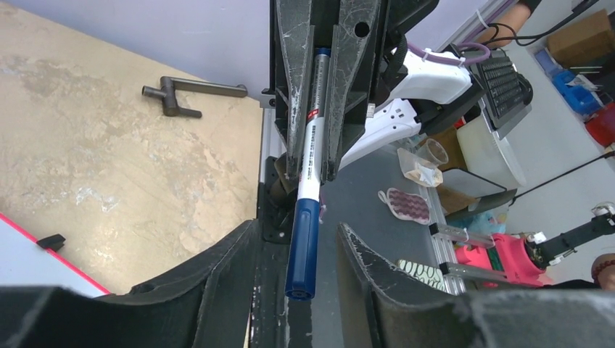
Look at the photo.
15 inches — is the point at (184,221) closer than that to the camera?
No.
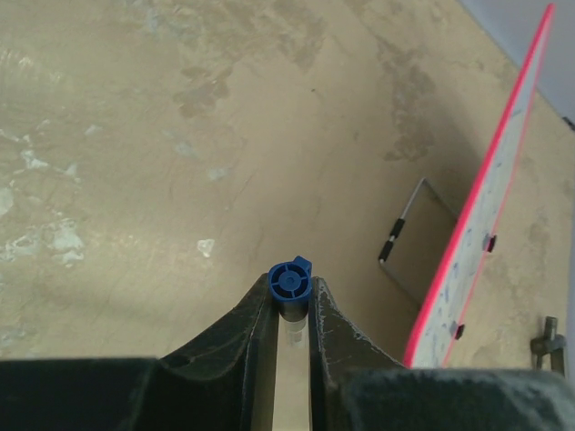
40 inches — is the point at (300,199) closer than that to the camera?
Yes.
